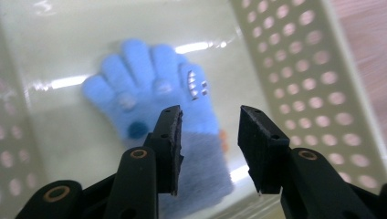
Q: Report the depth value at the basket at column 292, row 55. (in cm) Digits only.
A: 15.6
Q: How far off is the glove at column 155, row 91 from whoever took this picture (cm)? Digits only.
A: 14.6
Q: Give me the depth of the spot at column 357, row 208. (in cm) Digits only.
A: 4.6
